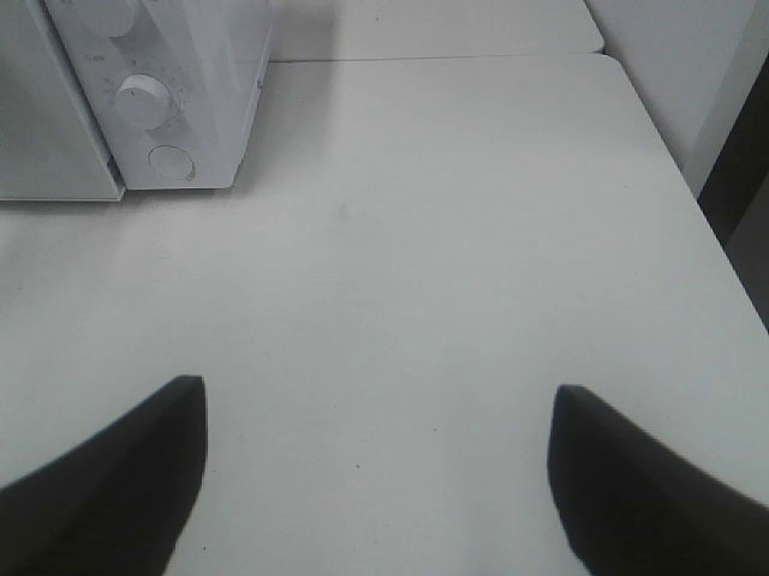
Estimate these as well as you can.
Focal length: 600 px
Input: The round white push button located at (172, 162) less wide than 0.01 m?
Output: no
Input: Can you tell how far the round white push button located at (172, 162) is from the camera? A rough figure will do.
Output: ~51 cm
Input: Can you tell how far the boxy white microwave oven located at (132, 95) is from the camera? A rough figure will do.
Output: ~44 cm
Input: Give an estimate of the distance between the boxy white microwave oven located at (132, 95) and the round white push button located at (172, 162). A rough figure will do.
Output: ~7 cm
